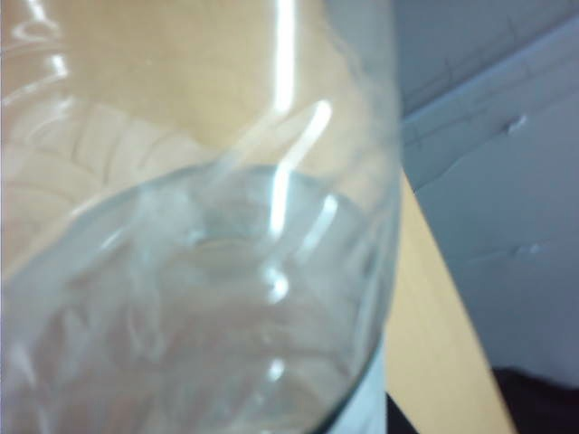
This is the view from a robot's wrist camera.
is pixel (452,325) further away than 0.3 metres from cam yes
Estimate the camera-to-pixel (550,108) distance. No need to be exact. around 1.4 metres
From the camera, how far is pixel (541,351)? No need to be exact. around 1.5 metres
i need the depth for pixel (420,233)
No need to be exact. around 0.4 metres
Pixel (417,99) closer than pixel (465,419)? no
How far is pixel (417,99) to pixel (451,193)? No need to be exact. around 0.4 metres
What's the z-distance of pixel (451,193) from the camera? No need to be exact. around 1.6 metres
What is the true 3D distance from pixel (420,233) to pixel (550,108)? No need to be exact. around 1.2 metres
